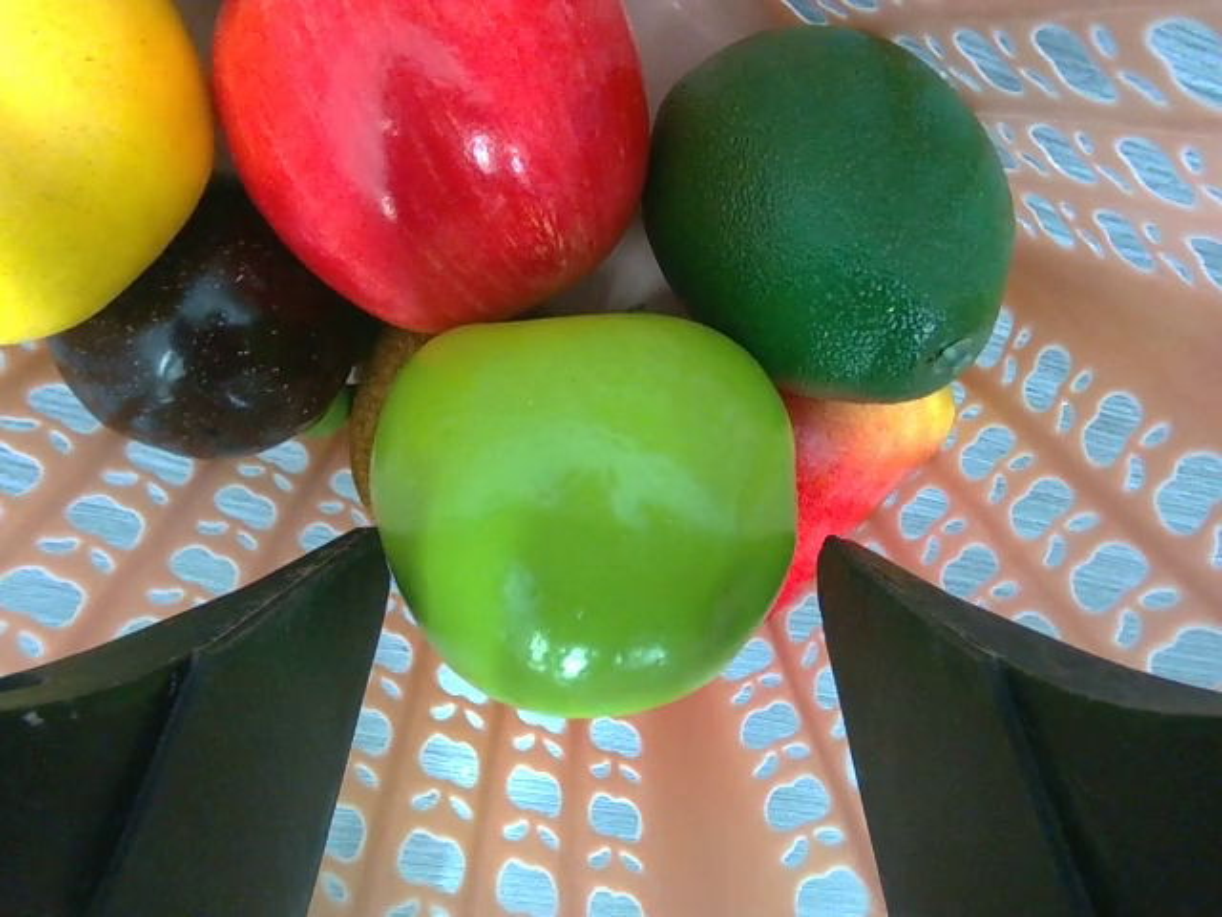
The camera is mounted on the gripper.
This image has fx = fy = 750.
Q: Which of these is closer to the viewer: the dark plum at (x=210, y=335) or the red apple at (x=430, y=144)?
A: The red apple
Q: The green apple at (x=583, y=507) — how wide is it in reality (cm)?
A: 7.3 centimetres
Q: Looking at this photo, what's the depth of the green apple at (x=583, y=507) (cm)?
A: 11.4 centimetres
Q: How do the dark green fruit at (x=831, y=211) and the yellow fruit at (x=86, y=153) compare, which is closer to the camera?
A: The yellow fruit
